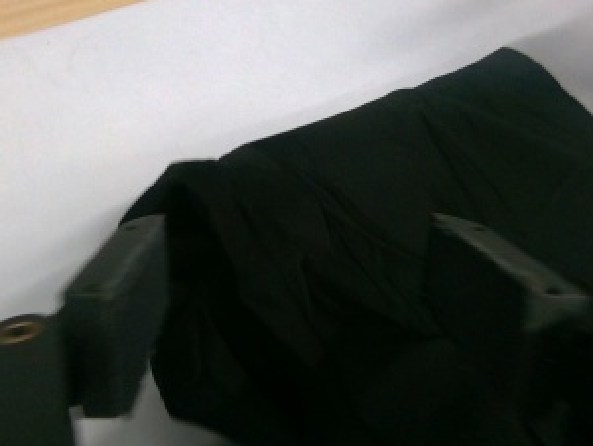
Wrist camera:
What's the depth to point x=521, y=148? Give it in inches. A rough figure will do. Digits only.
7

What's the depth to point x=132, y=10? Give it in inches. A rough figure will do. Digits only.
8

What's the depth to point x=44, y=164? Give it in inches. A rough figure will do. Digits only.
6

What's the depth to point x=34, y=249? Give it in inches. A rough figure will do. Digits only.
5

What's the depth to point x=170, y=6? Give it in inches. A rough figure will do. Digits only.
8

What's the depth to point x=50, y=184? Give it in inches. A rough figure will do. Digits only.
6

